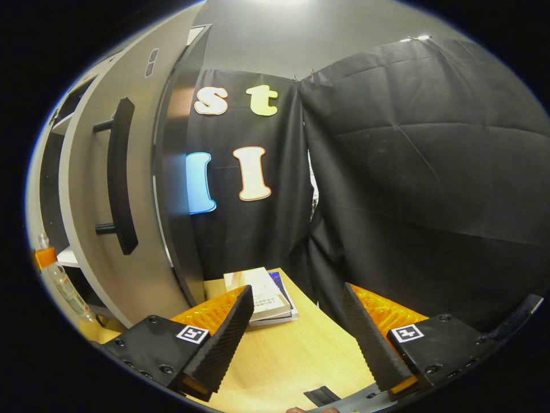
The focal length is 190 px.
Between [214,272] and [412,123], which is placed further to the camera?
[214,272]

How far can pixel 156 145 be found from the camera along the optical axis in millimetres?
269

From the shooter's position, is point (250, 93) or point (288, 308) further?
point (250, 93)

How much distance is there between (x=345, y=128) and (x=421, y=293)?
80.6 centimetres

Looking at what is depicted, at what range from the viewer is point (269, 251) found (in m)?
0.979

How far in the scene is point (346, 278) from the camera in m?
0.772

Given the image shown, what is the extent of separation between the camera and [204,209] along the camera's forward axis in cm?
76.7

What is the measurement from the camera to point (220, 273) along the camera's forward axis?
0.866 m

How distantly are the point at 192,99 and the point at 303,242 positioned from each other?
112.1cm

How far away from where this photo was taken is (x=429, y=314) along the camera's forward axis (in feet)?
1.152

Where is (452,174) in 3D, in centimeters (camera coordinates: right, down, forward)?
(49.7, -11.3, 32.4)

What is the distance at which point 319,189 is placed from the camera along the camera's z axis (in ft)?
3.030

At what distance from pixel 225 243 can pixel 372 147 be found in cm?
81.8

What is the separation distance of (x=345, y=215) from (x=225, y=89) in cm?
102.0

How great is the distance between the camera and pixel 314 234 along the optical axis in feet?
3.289

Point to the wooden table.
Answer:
(285, 356)

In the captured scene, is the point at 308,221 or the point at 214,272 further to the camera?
the point at 308,221

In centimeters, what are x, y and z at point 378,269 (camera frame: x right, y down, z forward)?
(40.4, 28.4, 59.6)
